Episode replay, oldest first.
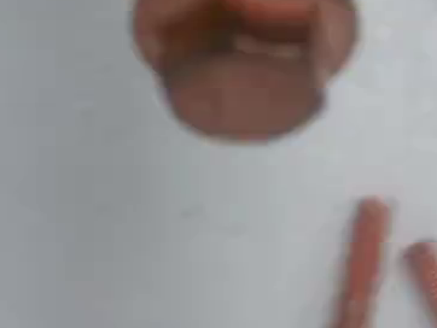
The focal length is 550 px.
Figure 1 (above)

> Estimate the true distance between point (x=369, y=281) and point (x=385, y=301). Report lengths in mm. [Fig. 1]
14 millimeters
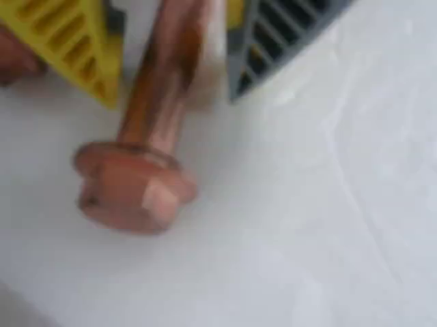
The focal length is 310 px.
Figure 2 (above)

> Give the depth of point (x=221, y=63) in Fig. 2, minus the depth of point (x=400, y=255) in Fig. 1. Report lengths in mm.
-162 millimeters
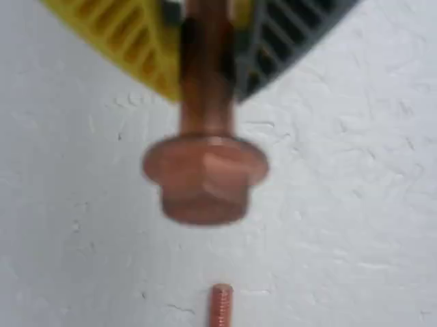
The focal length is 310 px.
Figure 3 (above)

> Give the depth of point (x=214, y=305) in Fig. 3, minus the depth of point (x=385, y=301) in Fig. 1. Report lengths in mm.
-36 millimeters
